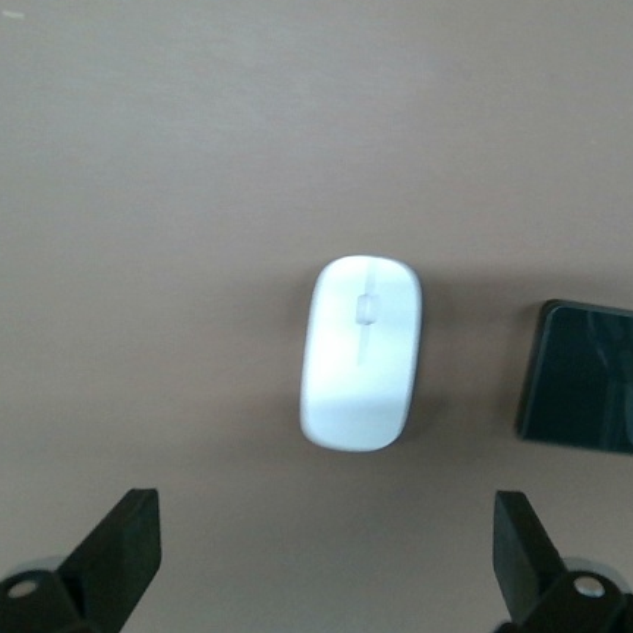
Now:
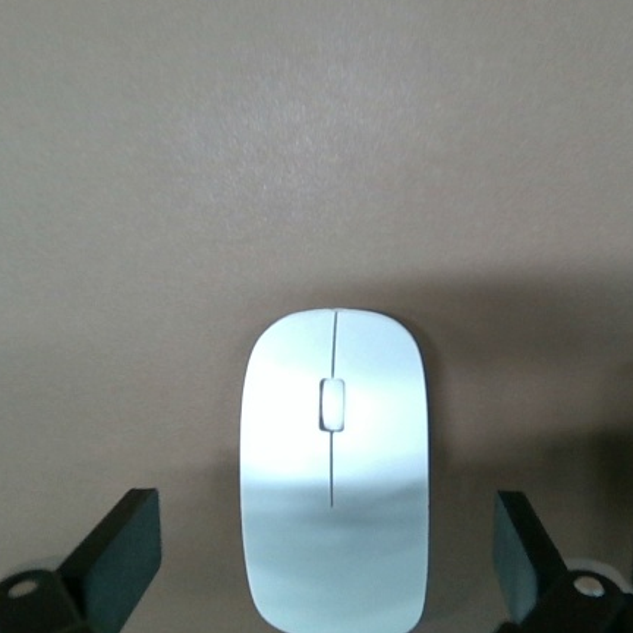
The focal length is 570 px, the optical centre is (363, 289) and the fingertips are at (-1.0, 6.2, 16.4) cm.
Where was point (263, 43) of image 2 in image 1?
[327, 75]
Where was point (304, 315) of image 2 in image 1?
[352, 258]
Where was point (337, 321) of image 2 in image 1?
[372, 264]
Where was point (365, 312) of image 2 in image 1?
[388, 261]
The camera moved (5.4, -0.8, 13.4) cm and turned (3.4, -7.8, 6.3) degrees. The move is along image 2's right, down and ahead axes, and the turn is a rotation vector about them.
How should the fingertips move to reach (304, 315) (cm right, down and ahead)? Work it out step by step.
Same point in image 1: (352, 258)
Lens distortion: small
With the camera's turn undone = (352, 258) rotated by (-3.4, 7.8, -6.3) degrees = (428, 289)
Disparity in x = 428 - 304 = 124 px
Pixels from centre = 428 - 363 = 65 px
Depth = (focal length * move right - pixels from centre * move ahead) / disparity = (570 * 5.4 - 65 * 13.4) / 124 = (3078 - 871) / 124 = 2207 / 124 = 17.8 cm
Right of the camera = (x - centre x) * depth / focal length = (304 - 363) * 17.8 / 570 = -1.8 cm
Down from the camera = (y - centre y) * depth / focal length = (315 - 289) * 17.8 / 570 = 0.8 cm
Offset = (right, down, depth) - fingertips = (-1.8, 0.8, 17.8) - (-1.0, 6.2, 16.4) = (-0.8, -5.4, 1.4) cm
Is that point where the fingertips would close? no
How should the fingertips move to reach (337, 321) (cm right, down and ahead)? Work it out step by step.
Same point in image 1: (372, 264)
Lens distortion: small
With the camera's turn undone = (372, 264) rotated by (-3.4, 7.8, -6.3) degrees = (449, 293)
Disparity in x = 449 - 337 = 112 px
Pixels from centre = 449 - 363 = 86 px
Depth = (focal length * move right - pixels from centre * move ahead) / disparity = (570 * 5.4 - 86 * 13.4) / 112 = (3078 - 1152.4) / 112 = 1925.6 / 112 = 17.2 cm
Right of the camera = (x - centre x) * depth / focal length = (337 - 363) * 17.2 / 570 = -0.8 cm
Down from the camera = (y - centre y) * depth / focal length = (321 - 289) * 17.2 / 570 = 1.0 cm
Offset = (right, down, depth) - fingertips = (-0.8, 1.0, 17.2) - (-1.0, 6.2, 16.4) = (0.2, -5.2, 0.8) cm
Is that point where the fingertips would close? no
